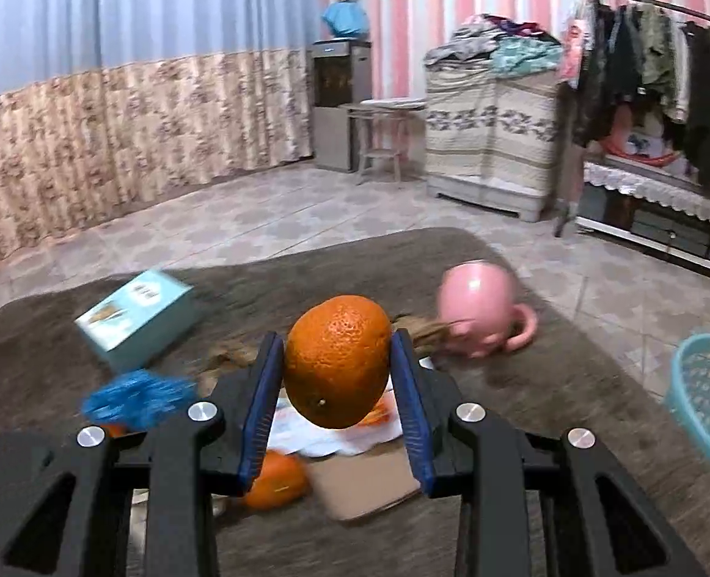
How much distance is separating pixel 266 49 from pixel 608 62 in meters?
2.27

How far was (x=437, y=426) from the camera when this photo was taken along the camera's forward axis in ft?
0.25

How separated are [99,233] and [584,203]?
2791mm

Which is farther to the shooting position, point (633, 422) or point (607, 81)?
point (607, 81)

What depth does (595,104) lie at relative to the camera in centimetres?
135.2

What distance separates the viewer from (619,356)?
1.01 metres

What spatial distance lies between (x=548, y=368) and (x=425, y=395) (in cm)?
29.3

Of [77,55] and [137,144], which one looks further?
[137,144]

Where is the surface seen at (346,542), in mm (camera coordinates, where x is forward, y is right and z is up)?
(202, -3, -164)

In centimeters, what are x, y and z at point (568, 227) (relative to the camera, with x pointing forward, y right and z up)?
(188.5, 122.0, 31.5)

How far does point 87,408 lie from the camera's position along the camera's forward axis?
216 millimetres

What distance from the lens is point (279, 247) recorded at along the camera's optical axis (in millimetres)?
1699

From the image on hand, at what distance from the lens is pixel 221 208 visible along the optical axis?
7.041ft

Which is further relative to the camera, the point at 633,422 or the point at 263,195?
the point at 263,195

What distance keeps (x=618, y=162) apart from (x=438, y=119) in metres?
1.10

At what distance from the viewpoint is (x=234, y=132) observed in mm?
2475

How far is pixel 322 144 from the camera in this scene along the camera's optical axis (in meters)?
2.82
